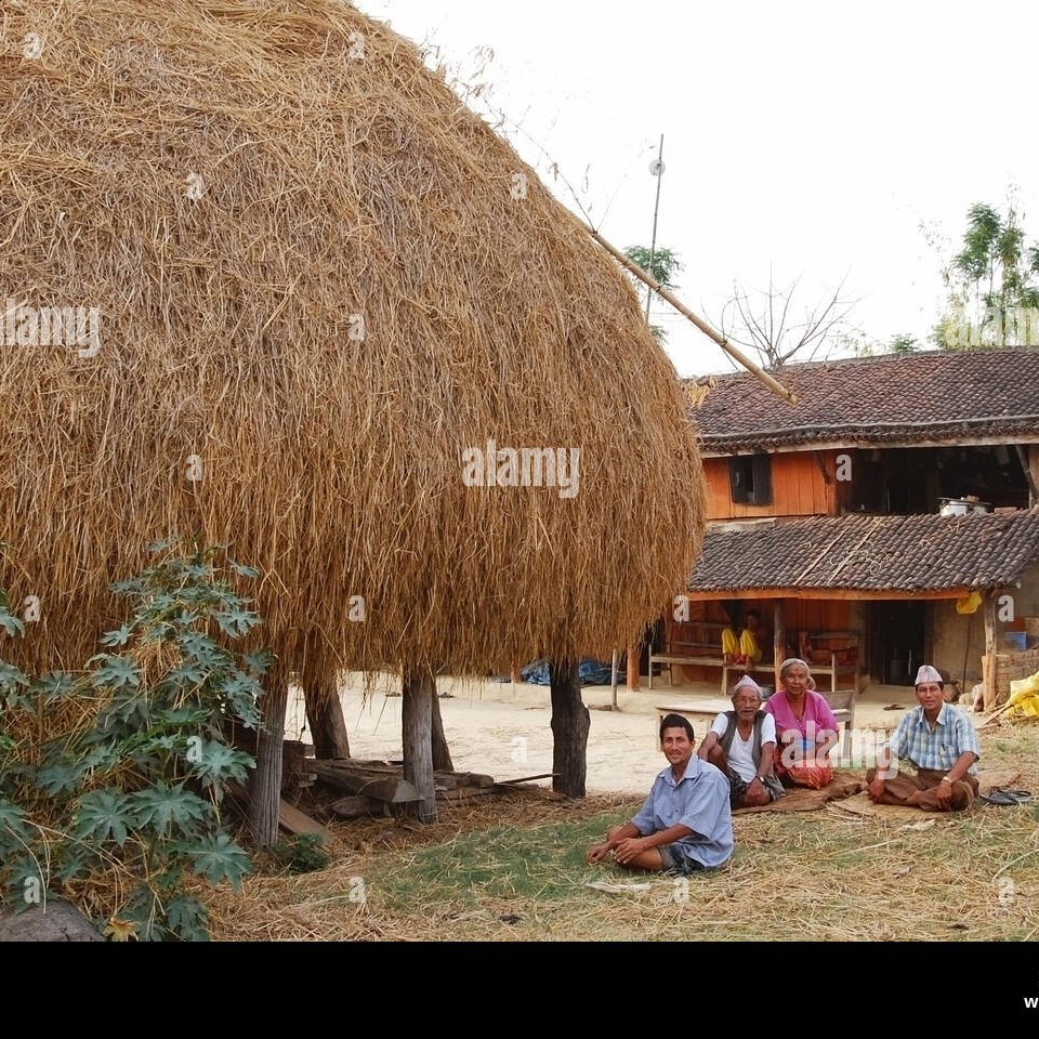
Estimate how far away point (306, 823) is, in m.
8.33
